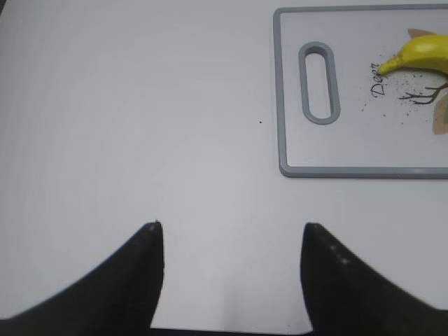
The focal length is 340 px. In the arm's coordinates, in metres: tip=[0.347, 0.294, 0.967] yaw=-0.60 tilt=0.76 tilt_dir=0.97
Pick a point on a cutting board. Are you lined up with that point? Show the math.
Cutting board: at (381, 136)
Going straight down, the gripper lands at: (228, 284)
Offset right in the image ≈ 0.159 m
Offset up in the image ≈ 0.145 m
Image right, in the arm's axes = (cos(yaw), sin(yaw)) = (cos(-0.60), sin(-0.60)) = (0.825, -0.565)
Image up, in the arm's axes = (-sin(yaw), cos(yaw)) = (0.565, 0.825)
Move = offset right · image right + offset up · image up = 0.159 · (0.825, -0.565) + 0.145 · (0.565, 0.825) = (0.213, 0.030) m
Target = tip + move = (0.347, 0.294) + (0.213, 0.030) = (0.560, 0.324) m
Distance to move = √(0.213² + 0.030²) = 0.215 m
Lined up (within 0.02 m)? 0.215 ≥ 0.02, so no
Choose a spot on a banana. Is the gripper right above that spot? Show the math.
Banana: at (425, 52)
Going straight down, the gripper lands at: (228, 284)
Offset right in the image ≈ 0.209 m
Offset up in the image ≈ 0.234 m
Image right, in the arm's axes = (cos(yaw), sin(yaw)) = (cos(-0.60), sin(-0.60)) = (0.825, -0.565)
Image up, in the arm's axes = (-sin(yaw), cos(yaw)) = (0.565, 0.825)
Move = offset right · image right + offset up · image up = 0.209 · (0.825, -0.565) + 0.234 · (0.565, 0.825) = (0.305, 0.075) m
Target = tip + move = (0.347, 0.294) + (0.305, 0.075) = (0.652, 0.369) m
Distance to move = √(0.305² + 0.075²) = 0.314 m
Lined up (within 0.02 m)? 0.314 ≥ 0.02, so no
